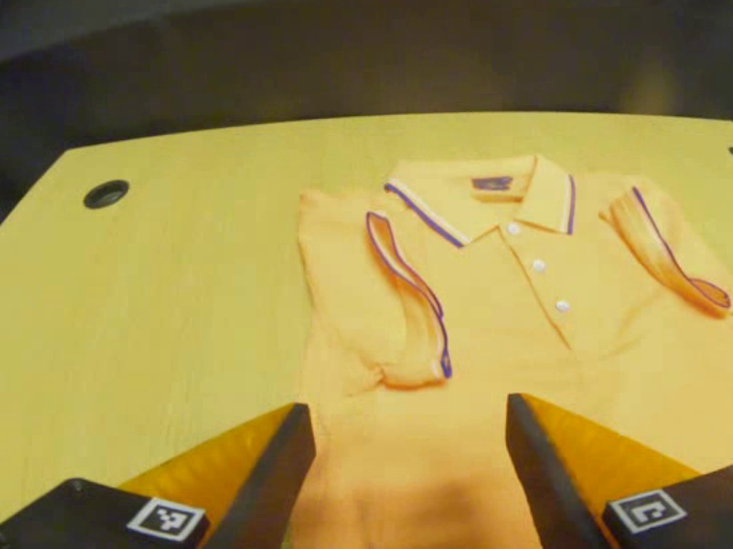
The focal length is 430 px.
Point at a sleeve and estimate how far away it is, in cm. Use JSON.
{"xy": [379, 339], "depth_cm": 25.2}
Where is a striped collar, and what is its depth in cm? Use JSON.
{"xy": [467, 195], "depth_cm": 38.5}
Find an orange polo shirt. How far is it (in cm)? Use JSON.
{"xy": [509, 275], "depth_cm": 31.2}
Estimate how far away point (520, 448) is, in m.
0.117
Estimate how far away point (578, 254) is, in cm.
32.9
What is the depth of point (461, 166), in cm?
42.7
